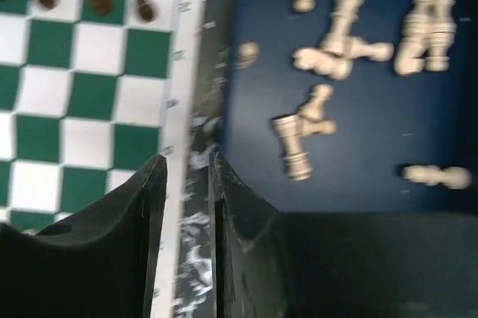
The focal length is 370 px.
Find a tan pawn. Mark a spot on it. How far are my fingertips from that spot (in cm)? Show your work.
Where the fingertips would meet: pixel (184, 162), depth ≈ 14.9 cm
Tan pawn: pixel (286, 124), depth ≈ 26.4 cm
Ahead = object depth − fingertip depth = 26.4 − 14.9 = 11.5 cm
Right of the fingertips ≈ 6.7 cm
Down from the fingertips ≈ -1.4 cm
Straight-line distance = √(ahead² + right² + down²) = √(11.5² + 6.7² + (-1.4)²) = 13.4 cm
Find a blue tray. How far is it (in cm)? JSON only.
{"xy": [428, 117], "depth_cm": 28.1}
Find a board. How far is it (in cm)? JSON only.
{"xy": [18, 100], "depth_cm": 27.5}
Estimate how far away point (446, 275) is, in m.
0.031
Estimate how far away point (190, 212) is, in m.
0.280
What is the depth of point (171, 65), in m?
0.277
